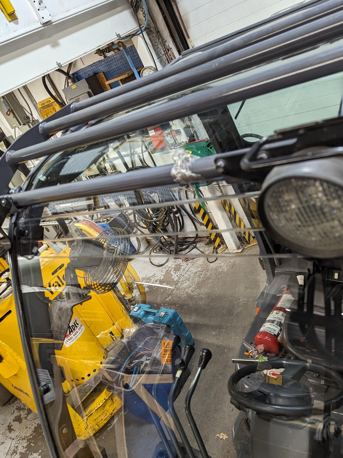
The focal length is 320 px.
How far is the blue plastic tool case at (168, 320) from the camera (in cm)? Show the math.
Opposite edges: (134, 306), (194, 343)
Physical size ≈ 39.4 cm
Size in the image = √((194 − 134)² + (343 − 306)²) = 70 px
Distance from the camera = focal length × physical size / size in the image = 320 × 39.4 / 70 = 180.1 cm
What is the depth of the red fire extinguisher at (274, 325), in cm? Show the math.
Opposite edges: (287, 289), (258, 348)
Physical size ≈ 28.3 cm
Size in the image = √((287 − 258)² + (348 − 289)²) = 66 px
Distance from the camera = focal length × physical size / size in the image = 320 × 28.3 / 66 = 137.2 cm
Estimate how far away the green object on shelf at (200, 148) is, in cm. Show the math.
Opposite edges: (181, 147), (211, 141)
Physical size ≈ 14.3 cm
Size in the image = √((211 − 181)² + (147 − 141)²) = 31 px
Distance from the camera = focal length × physical size / size in the image = 320 × 14.3 / 31 = 147.6 cm
